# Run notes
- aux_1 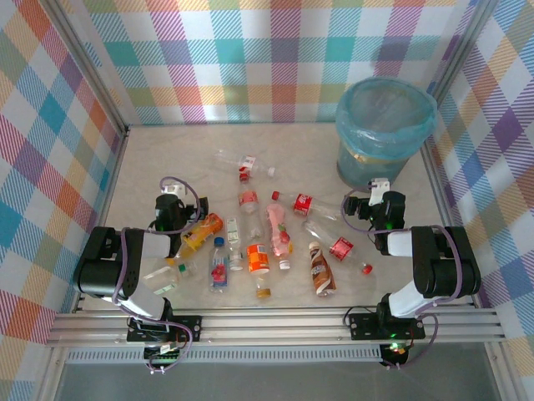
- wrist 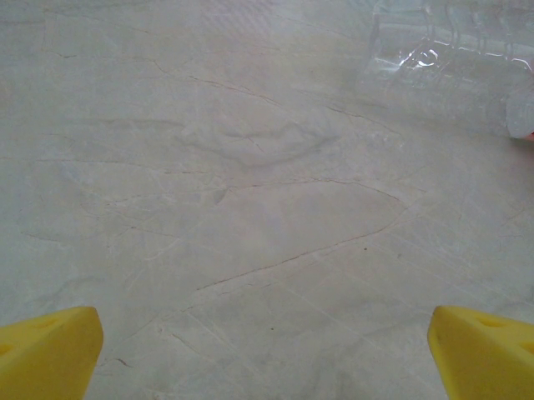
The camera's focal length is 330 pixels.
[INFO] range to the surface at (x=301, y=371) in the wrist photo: 13.0 cm.
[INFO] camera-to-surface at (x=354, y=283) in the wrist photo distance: 15.2 cm.
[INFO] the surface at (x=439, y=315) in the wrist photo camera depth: 8.8 cm.
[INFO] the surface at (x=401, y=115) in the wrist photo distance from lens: 22.3 cm.
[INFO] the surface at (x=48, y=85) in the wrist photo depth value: 22.6 cm.
